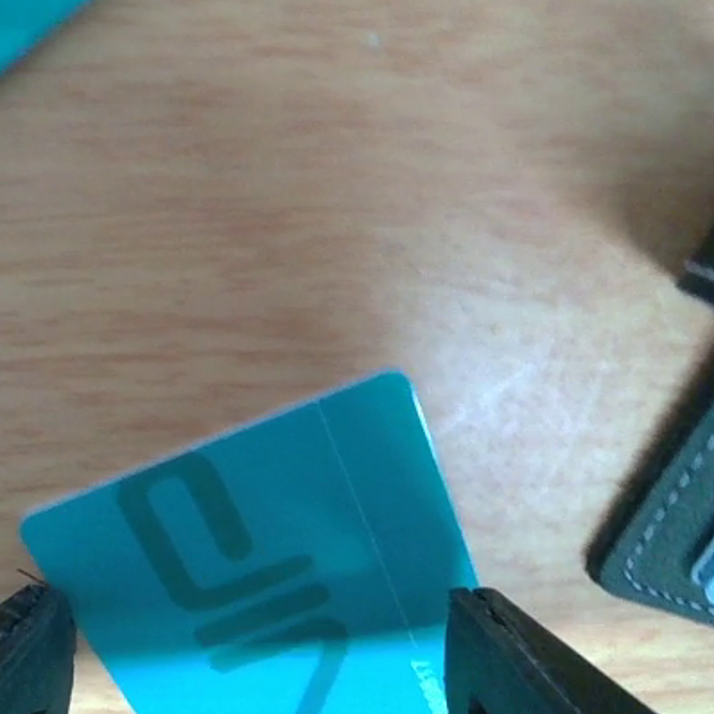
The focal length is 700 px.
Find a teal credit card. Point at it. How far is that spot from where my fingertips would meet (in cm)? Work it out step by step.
Where the fingertips would meet: at (259, 625), depth ≈ 9.5 cm
Teal credit card: at (257, 580), depth ≈ 9.4 cm
Forward = object depth - fingertip depth = 9.4 - 9.5 = -0.1 cm
Right of the fingertips ≈ 0.0 cm
Down from the fingertips ≈ -0.7 cm
Distance = √(forward² + right² + down²) = √((-0.1)² + 0.0² + (-0.7)²) = 0.7 cm
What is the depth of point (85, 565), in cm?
9.1
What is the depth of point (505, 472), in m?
0.09
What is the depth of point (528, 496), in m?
0.09
